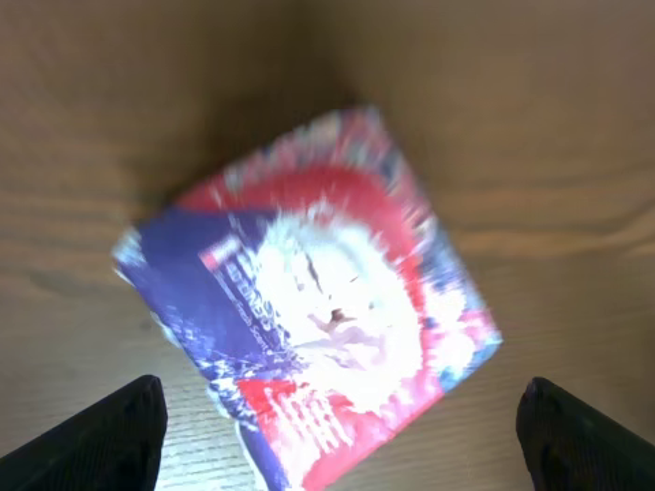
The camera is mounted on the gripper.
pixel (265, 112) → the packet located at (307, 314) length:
4.3 in
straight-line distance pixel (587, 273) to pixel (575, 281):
0.4 in
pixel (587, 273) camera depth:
10.6 in
